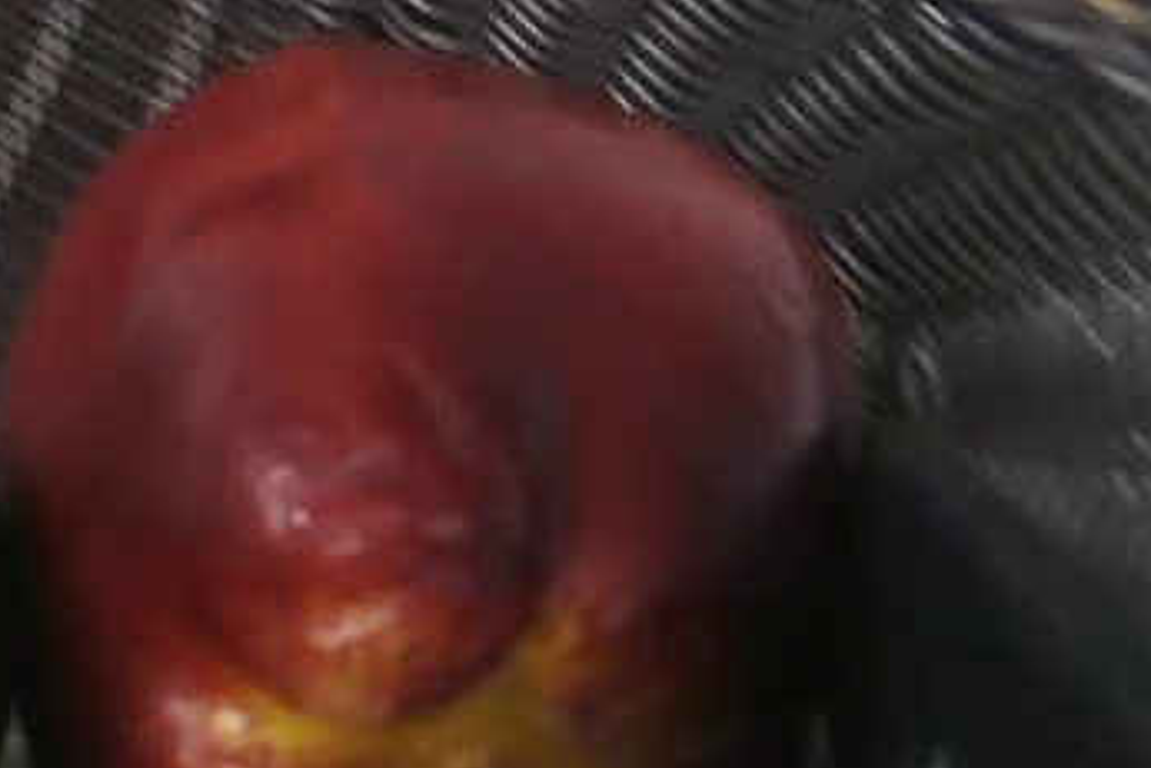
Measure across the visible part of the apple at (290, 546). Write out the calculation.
Real size ≈ 4.8 cm
Edges: (19, 501), (760, 625)
Apparent size = sqrt((760 - 19)^2 + (625 - 501)^2) = 751 px
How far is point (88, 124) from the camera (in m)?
0.280
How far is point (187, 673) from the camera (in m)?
0.095
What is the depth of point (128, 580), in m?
0.098
